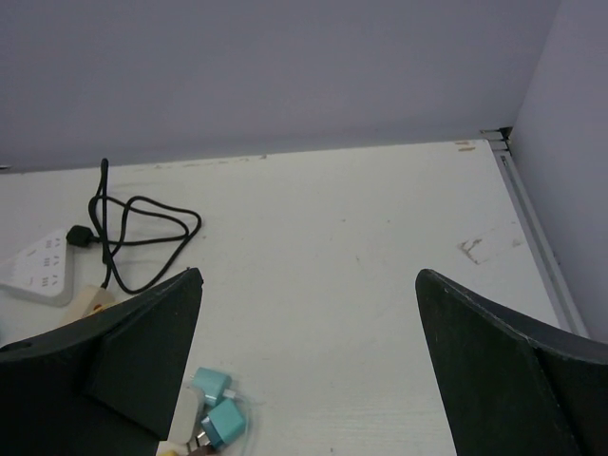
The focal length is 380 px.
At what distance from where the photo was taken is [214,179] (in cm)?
74.6

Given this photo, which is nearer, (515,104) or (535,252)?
(535,252)

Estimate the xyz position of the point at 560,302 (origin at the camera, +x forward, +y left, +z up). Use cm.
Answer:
(53.2, -35.9, -9.9)

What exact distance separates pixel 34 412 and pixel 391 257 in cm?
55.5

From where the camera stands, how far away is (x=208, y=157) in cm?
79.4

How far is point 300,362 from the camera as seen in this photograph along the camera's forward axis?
1.661 ft

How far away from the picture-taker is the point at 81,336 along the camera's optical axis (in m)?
0.080

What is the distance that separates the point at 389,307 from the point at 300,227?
8.09 inches

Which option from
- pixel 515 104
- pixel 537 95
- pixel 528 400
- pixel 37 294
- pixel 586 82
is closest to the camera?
pixel 528 400

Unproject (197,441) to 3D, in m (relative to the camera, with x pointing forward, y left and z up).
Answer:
(0.444, 0.137, -0.249)

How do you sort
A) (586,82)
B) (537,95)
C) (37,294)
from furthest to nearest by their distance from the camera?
(537,95) → (37,294) → (586,82)

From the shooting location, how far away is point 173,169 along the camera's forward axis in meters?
0.779

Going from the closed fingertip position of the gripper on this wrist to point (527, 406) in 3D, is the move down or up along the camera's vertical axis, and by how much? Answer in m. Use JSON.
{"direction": "down", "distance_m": 0.017}

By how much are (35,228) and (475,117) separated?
35.07 inches

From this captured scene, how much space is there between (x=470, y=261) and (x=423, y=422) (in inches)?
9.73

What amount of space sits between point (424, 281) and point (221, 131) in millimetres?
709

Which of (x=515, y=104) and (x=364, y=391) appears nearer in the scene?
(x=364, y=391)

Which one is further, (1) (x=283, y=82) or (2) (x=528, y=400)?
(1) (x=283, y=82)

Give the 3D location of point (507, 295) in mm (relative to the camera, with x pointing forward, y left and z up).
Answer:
(529, -280, -88)

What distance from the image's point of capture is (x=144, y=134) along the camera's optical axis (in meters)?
0.786

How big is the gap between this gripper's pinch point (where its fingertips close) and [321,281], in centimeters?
43.3

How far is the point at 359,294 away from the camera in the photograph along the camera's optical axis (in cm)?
55.7

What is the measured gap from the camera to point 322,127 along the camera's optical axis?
760mm

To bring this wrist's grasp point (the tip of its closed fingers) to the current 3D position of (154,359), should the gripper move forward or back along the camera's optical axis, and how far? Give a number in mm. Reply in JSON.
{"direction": "back", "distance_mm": 44}

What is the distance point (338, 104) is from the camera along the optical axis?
71.6 centimetres

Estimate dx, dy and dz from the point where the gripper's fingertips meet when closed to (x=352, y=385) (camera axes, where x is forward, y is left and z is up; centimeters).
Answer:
(33.2, -5.5, -17.8)

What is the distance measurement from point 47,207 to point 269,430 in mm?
643
